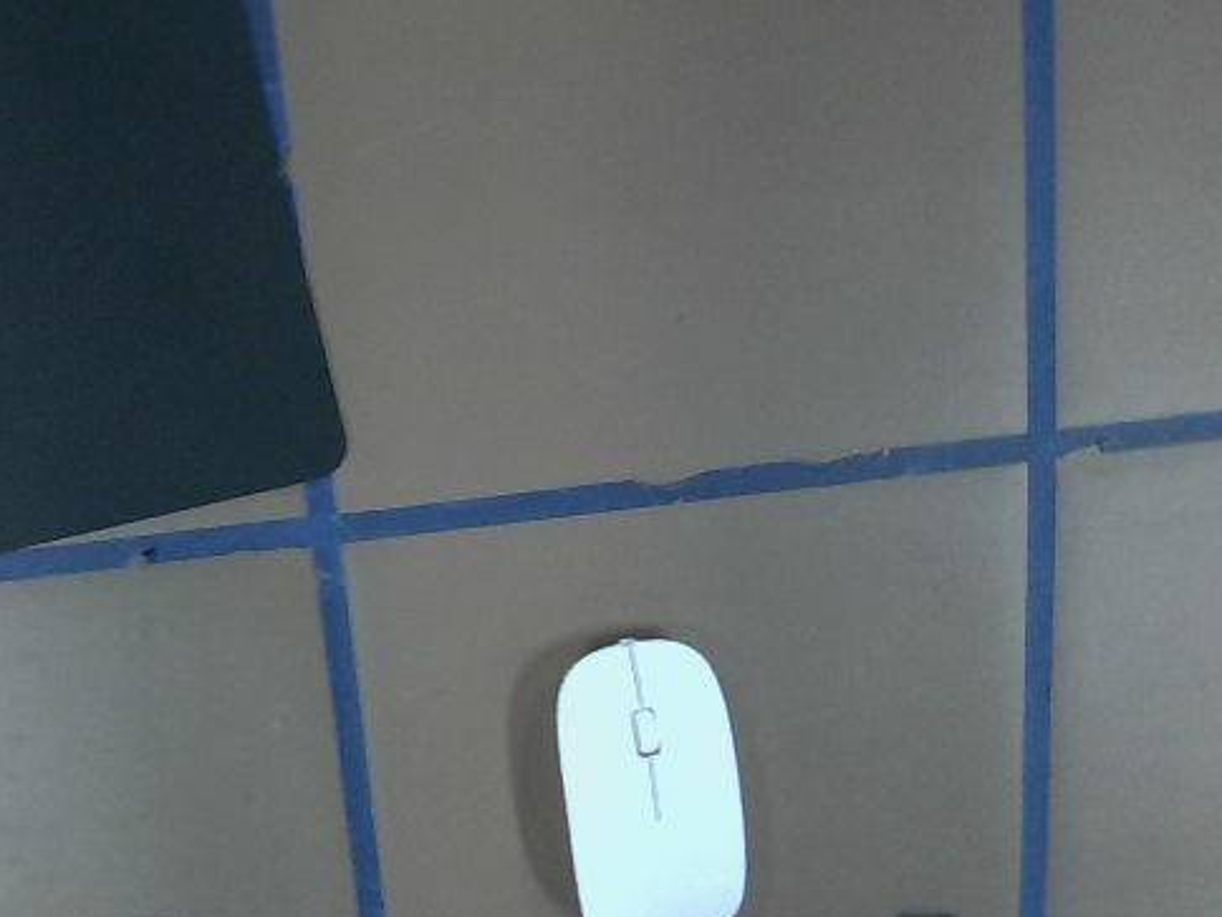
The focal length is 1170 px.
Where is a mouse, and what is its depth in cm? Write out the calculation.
Pixel: (642, 713)
Endpoints: (567, 802), (737, 780)
Span in the image = sqrt((737 - 567)^2 + (802 - 780)^2) = 171 px
Actual span: about 5.7 cm
Depth = focal length * actual span / span in the image = 1170 * 5.7 / 171 = 39.0 cm
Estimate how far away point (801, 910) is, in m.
0.42
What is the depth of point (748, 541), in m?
0.39
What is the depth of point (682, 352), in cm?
37.3
